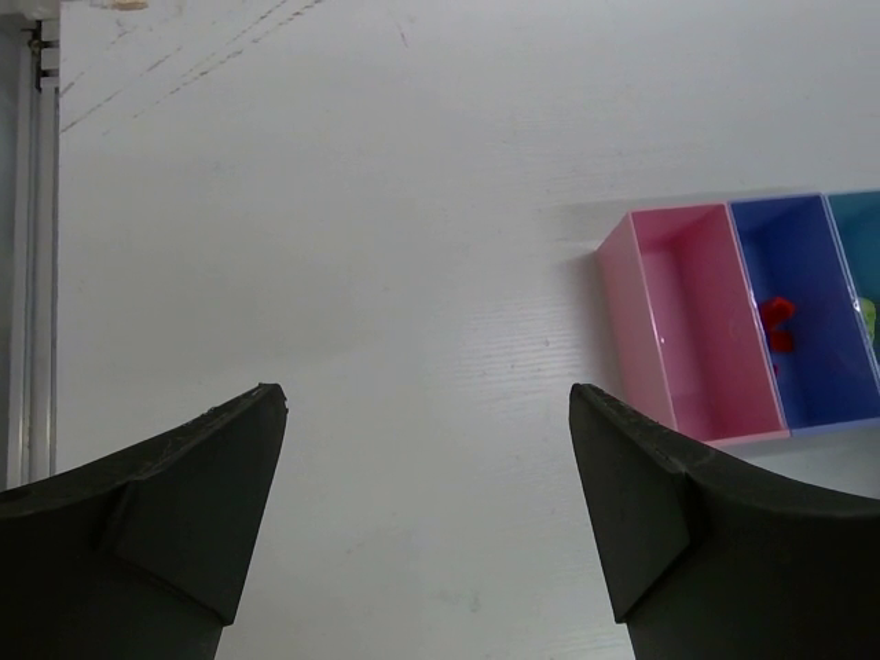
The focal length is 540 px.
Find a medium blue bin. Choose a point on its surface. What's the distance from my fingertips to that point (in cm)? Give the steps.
Where the fingertips would meet: at (422, 396), depth ≈ 14.9 cm
Medium blue bin: at (818, 371), depth ≈ 40.3 cm
Ahead = object depth - fingertip depth = 40.3 - 14.9 = 25.4 cm
Right of the fingertips ≈ 28.9 cm
Down from the fingertips ≈ 1.0 cm
Straight-line distance = √(ahead² + right² + down²) = √(25.4² + 28.9² + 1.0²) = 38.5 cm
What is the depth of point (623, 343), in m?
0.409
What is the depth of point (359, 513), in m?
0.384
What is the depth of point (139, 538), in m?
0.081
